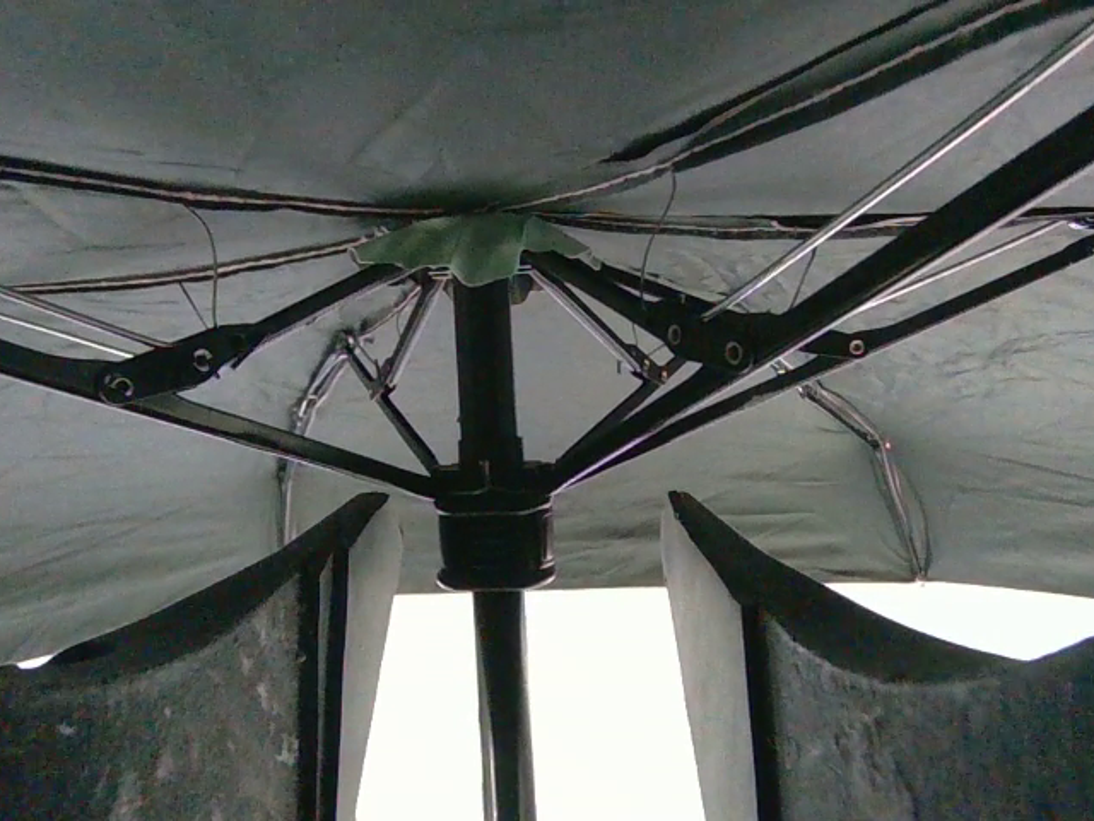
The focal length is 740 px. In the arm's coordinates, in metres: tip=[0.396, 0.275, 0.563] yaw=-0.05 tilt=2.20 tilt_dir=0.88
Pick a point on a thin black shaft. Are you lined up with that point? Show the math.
Thin black shaft: pixel (496, 606)
Spot straight below the gripper: (527, 509)
Error right in the image: about -0.017 m
Error up in the image: about -0.002 m
Image right, in the arm's axes = (cos(yaw), sin(yaw)) = (cos(-0.05), sin(-0.05)) = (0.999, -0.050)
Image up, in the arm's axes = (-sin(yaw), cos(yaw)) = (0.050, 0.999)
Move = error right * image right + error up * image up = -0.017 * (0.999, -0.050) + (-0.002) * (0.050, 0.999) = (-0.017, -0.001) m
New position = tip + move = (0.396, 0.275) + (-0.017, -0.001) = (0.379, 0.274) m
Length of the move = sqrt((-0.017)^2 + (-0.001)^2) = 0.017 m
Lined up (within 0.02 m)? 0.017 < 0.02, so yes
